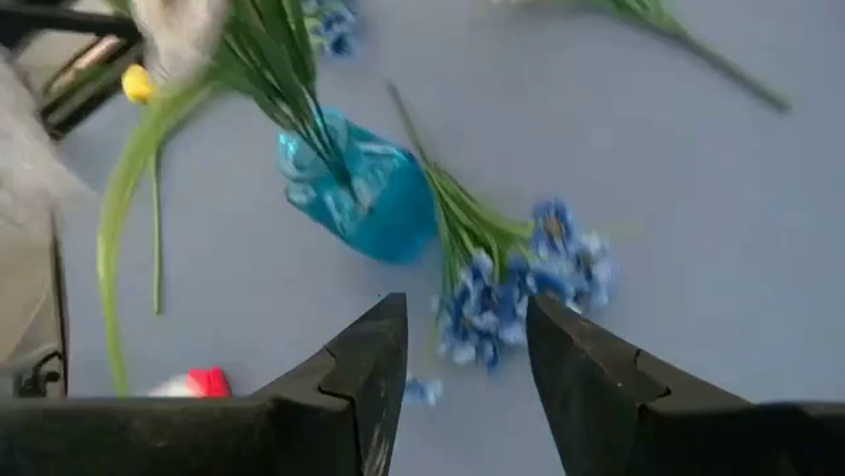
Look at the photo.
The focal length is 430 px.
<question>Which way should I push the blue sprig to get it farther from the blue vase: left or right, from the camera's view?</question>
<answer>right</answer>
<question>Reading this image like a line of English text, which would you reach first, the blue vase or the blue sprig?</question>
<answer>the blue vase</answer>
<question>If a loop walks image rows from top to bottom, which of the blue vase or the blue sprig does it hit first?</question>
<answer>the blue vase</answer>
